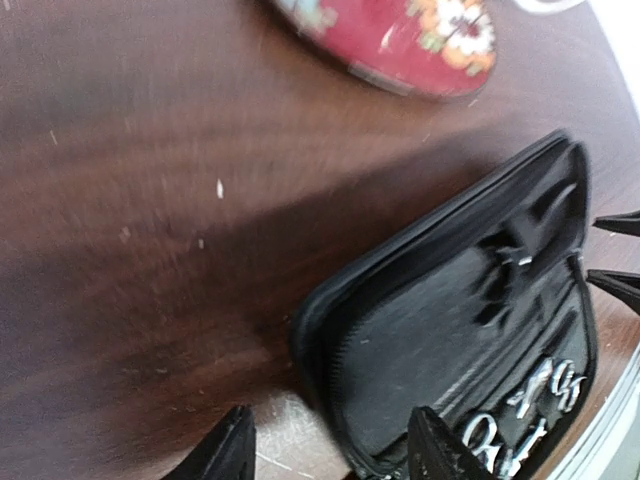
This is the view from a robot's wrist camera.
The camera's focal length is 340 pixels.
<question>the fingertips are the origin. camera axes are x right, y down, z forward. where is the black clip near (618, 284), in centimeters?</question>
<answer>(20.9, -2.8, 8.8)</answer>
